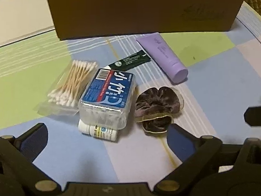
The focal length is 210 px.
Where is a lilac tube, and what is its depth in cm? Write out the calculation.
Position in the image: (164, 56)
Edge pixels: (156, 63), (172, 50)
Size in pixels = sqrt((172 - 156)^2 + (63 - 50)^2) = 21 px
Real size ≈ 3.3 cm
Distance from the camera = focal length * real size / size in pixels = 210 * 3.3 / 21 = 33.0 cm
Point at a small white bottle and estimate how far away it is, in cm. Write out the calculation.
Position in the image: (99, 131)
Edge pixels: (77, 126), (117, 137)
Size in pixels = sqrt((117 - 77)^2 + (137 - 126)^2) = 41 px
Real size ≈ 5.0 cm
Distance from the camera = focal length * real size / size in pixels = 210 * 5.0 / 41 = 25.6 cm
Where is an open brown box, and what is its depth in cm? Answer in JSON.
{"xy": [139, 8], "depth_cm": 31.7}
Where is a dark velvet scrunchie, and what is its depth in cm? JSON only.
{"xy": [155, 108], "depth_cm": 23.6}
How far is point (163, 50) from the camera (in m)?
0.315
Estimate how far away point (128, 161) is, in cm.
24.0
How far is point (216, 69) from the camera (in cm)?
31.6
